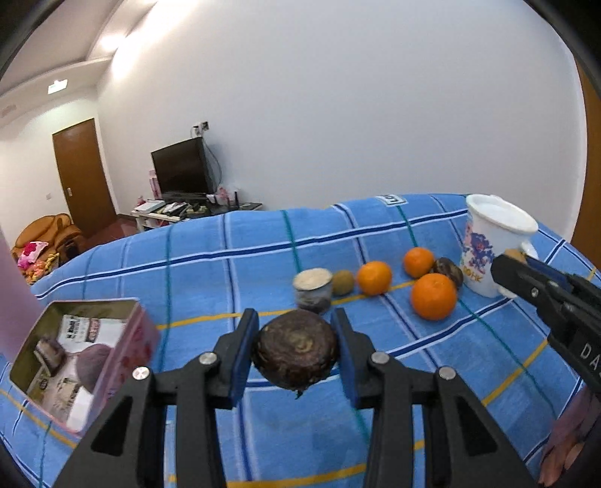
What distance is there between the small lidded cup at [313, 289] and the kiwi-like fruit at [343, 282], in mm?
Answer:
It's about 47 mm.
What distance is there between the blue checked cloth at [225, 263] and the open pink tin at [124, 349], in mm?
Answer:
It's about 151 mm.
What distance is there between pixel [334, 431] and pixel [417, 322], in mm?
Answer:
It's about 129 mm.
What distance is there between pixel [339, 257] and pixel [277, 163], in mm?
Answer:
It's about 1236 mm.
